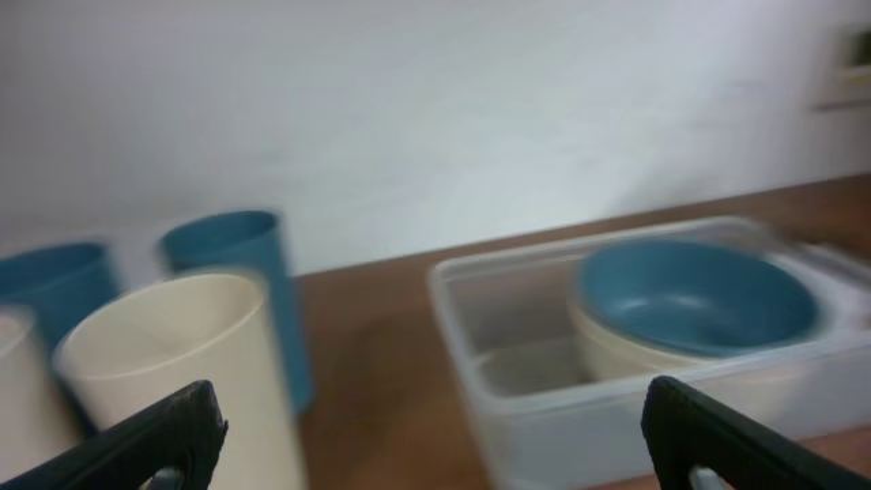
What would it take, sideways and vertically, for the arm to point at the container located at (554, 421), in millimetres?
right: 67 mm and down: 126 mm
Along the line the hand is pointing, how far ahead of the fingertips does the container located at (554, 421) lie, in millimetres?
about 109 mm
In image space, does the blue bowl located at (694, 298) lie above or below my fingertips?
above
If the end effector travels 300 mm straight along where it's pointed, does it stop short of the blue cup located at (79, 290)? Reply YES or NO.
NO
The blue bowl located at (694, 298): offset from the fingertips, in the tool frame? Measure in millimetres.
right: 238 mm, down: 150 mm and forward: 273 mm
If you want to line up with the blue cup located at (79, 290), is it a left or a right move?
left
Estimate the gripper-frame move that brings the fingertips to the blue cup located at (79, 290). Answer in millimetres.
left: 226 mm, down: 75 mm and forward: 165 mm
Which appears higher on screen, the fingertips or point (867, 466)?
the fingertips
